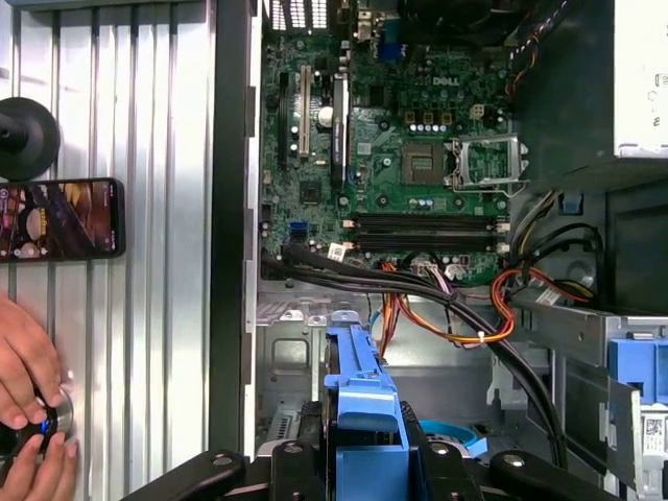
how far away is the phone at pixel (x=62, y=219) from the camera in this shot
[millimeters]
403 millimeters
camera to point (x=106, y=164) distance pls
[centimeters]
41.6 centimeters
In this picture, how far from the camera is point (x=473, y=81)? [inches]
16.1 inches
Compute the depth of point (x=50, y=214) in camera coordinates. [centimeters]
40.3 centimeters
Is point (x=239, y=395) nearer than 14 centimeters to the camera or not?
no
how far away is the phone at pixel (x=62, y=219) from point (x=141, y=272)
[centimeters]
9.1 centimeters
